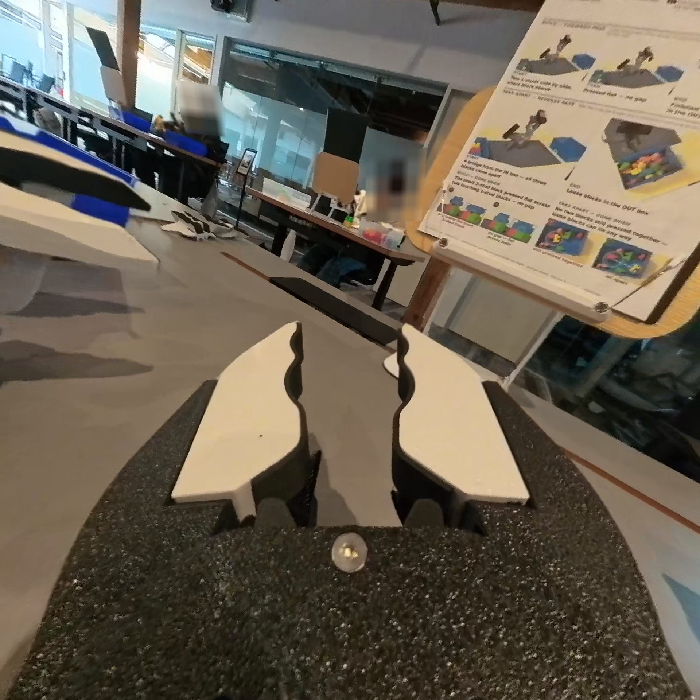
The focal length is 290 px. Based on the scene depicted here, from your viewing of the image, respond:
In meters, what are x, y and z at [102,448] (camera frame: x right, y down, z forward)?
(-0.136, 0.054, 0.161)

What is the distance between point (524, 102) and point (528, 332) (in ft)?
11.66

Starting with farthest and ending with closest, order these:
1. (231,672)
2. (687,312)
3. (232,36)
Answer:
(232,36)
(687,312)
(231,672)

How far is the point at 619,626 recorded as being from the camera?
4.4cm

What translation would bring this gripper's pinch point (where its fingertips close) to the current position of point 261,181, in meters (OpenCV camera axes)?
(-1.462, -2.797, 4.736)

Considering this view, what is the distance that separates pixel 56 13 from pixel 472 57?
6.39 m

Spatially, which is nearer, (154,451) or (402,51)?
(154,451)

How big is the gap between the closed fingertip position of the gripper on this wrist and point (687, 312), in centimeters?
38.9

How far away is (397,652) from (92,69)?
755.2cm

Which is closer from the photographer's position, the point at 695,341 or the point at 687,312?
the point at 687,312

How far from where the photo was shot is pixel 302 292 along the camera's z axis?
542 mm

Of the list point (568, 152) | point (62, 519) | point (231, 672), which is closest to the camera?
point (231, 672)

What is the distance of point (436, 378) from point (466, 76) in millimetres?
4412

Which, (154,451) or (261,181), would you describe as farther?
(261,181)

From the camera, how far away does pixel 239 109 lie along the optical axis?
471.8 cm

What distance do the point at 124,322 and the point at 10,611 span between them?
8.69 inches

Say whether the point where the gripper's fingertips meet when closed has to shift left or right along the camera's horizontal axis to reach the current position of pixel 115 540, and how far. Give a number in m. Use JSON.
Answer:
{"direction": "left", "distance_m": 0.042}

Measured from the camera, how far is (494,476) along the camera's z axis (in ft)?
0.21

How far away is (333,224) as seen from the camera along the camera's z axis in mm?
1808

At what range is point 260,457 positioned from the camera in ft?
0.22

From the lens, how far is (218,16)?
4.39 meters

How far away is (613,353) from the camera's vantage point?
281.2 cm

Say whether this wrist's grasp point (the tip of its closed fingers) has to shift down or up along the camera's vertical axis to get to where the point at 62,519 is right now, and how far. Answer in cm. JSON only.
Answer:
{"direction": "down", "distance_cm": 8.4}

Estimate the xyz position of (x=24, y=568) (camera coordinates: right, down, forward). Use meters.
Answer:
(-0.123, 0.083, 0.111)

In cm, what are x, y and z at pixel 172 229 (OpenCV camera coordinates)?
(-33.7, -22.8, 55.7)

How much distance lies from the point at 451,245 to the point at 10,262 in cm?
38.6

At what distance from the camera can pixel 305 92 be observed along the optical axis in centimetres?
415.7
